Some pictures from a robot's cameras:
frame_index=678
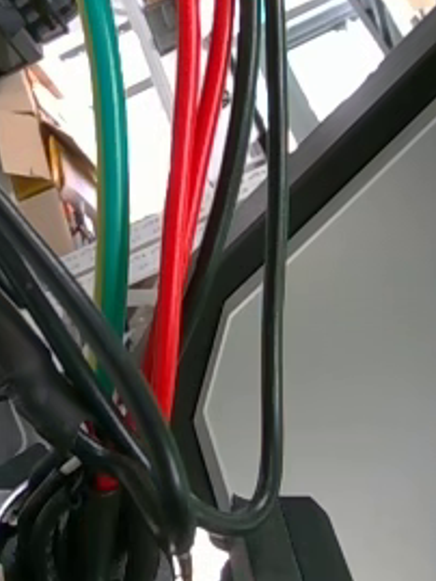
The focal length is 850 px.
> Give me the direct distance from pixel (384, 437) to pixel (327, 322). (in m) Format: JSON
{"answer_m": 0.025}
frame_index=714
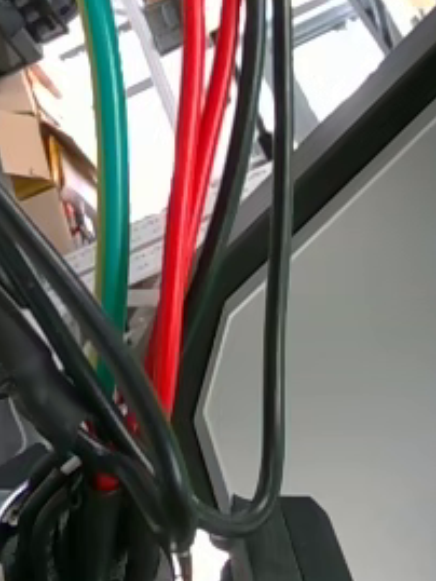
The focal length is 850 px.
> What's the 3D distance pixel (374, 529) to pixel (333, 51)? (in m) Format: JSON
{"answer_m": 3.547}
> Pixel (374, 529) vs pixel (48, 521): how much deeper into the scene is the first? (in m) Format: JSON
{"answer_m": 0.073}
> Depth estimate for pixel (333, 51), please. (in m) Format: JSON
{"answer_m": 3.528}
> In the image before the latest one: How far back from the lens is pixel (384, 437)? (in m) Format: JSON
{"answer_m": 0.173}
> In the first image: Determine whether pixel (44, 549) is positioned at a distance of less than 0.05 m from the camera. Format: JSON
{"answer": false}
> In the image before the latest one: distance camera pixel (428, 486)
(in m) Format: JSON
{"answer_m": 0.167}
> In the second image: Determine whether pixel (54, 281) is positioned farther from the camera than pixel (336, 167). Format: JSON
{"answer": false}
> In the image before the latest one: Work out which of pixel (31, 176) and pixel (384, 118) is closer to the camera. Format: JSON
{"answer": "pixel (384, 118)"}
